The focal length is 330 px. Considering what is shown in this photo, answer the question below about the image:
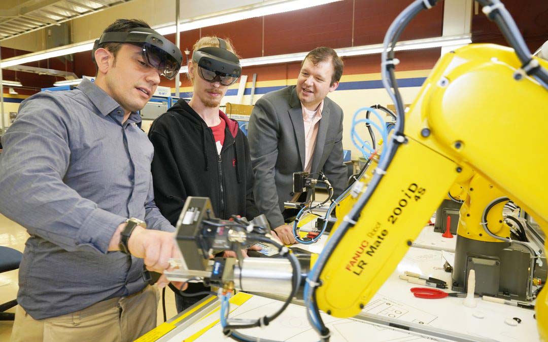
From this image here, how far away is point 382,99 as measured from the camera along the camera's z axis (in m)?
7.23

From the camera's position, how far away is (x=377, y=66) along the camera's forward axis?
6879 mm

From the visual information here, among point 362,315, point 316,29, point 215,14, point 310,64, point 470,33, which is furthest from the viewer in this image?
point 316,29

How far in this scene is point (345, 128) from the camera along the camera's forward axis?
766 centimetres

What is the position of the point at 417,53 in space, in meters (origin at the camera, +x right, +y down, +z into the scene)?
(2.87, -2.35, 6.52)

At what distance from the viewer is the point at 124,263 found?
4.10ft

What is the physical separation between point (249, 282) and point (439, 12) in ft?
23.6

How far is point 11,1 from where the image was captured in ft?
31.5

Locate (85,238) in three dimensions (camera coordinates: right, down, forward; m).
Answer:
(-0.48, 0.17, 0.83)

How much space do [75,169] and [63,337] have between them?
0.59 meters

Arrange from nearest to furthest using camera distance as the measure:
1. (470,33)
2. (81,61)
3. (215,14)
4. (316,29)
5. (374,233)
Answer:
(374,233) < (215,14) < (470,33) < (316,29) < (81,61)

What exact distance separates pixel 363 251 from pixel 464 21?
693 centimetres

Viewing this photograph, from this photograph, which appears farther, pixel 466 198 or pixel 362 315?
pixel 466 198

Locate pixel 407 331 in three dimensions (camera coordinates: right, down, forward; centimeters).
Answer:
(46, 56, 114)

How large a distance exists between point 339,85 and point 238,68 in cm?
636

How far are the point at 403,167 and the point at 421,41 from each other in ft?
16.7

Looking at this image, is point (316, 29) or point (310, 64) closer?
point (310, 64)

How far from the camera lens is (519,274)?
4.60 ft

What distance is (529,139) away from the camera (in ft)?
2.13

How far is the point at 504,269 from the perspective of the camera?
56.1 inches

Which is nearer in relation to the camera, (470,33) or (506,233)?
(506,233)

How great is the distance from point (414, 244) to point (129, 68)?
1.93 metres

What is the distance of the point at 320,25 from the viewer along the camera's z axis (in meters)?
7.45
